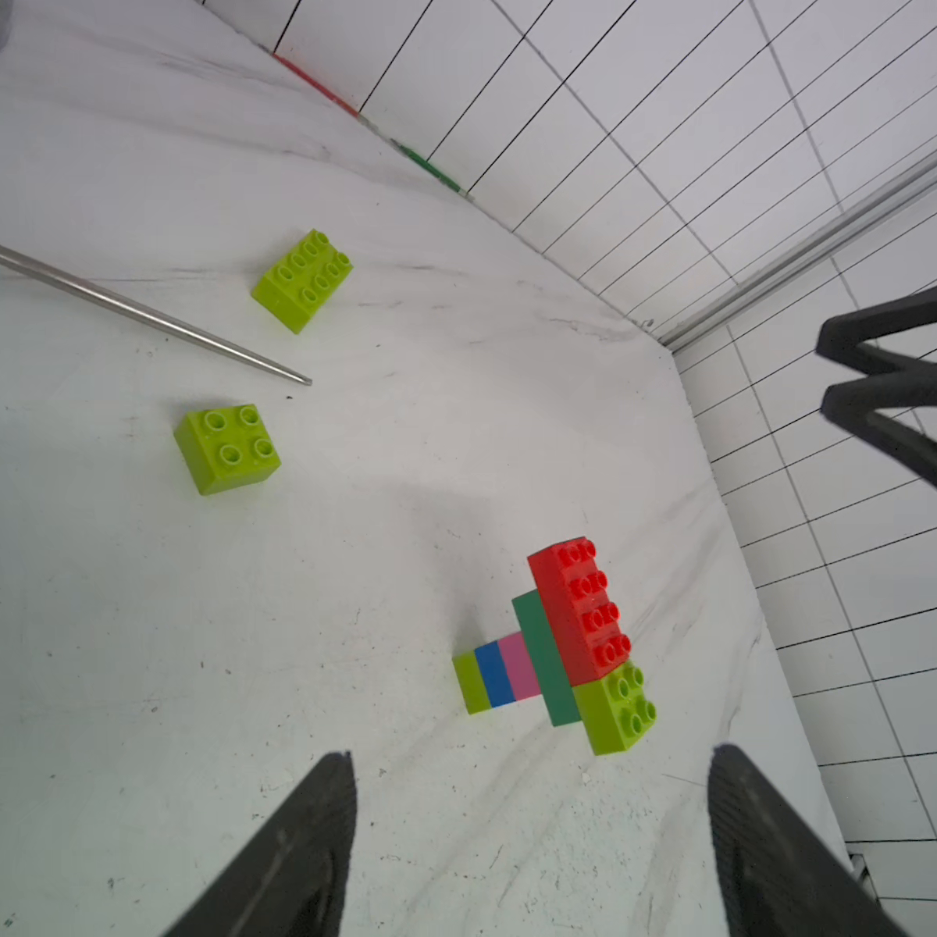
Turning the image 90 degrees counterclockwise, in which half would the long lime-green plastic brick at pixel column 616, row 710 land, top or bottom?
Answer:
top
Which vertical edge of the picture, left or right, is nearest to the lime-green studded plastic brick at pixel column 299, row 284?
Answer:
left
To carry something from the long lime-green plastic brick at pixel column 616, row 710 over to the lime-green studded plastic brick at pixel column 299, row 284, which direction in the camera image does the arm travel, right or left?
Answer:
left
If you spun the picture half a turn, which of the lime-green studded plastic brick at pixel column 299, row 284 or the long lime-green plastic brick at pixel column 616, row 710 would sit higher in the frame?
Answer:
the long lime-green plastic brick
